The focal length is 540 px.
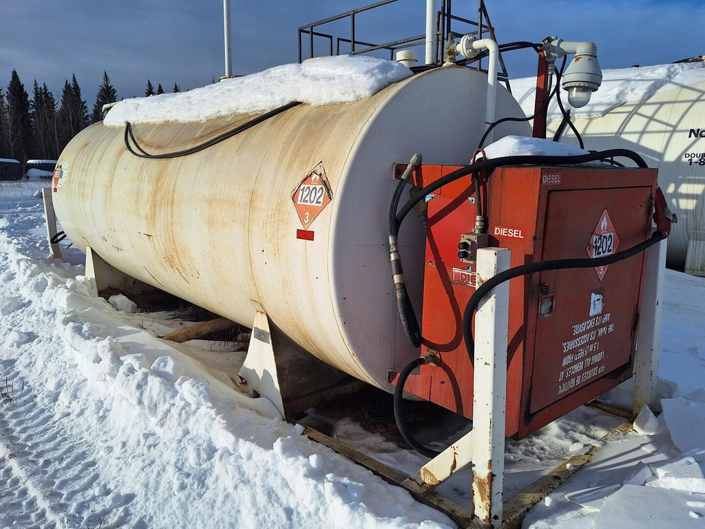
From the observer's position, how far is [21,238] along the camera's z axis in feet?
32.1

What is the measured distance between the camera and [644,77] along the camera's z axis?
927cm

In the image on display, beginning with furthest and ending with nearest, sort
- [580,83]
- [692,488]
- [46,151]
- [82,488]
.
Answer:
1. [46,151]
2. [580,83]
3. [82,488]
4. [692,488]

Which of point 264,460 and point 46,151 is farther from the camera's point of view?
point 46,151

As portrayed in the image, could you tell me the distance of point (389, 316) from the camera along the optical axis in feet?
10.1

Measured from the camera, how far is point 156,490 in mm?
2885

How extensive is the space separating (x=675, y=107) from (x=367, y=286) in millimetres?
7955

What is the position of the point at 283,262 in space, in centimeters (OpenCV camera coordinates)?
(-41, -1, 321)

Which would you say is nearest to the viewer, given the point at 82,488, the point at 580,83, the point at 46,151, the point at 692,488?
the point at 692,488

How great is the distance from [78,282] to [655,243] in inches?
239

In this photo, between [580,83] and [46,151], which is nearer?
[580,83]

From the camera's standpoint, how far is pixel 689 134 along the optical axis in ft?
27.3

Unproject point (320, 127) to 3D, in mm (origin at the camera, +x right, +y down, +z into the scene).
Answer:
(-189, -806, 3178)

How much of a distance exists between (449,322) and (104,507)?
6.68 ft

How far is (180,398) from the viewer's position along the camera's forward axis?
3.46 metres

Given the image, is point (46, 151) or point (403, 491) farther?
point (46, 151)

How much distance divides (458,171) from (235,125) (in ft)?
7.40

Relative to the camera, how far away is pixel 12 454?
3.33 m

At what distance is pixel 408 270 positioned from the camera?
3117mm

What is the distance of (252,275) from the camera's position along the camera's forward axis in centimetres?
358

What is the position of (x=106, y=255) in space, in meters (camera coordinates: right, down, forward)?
(-2.88, -0.11, 6.30)

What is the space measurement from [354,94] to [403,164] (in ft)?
1.85

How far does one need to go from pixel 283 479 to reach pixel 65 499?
1.22 metres
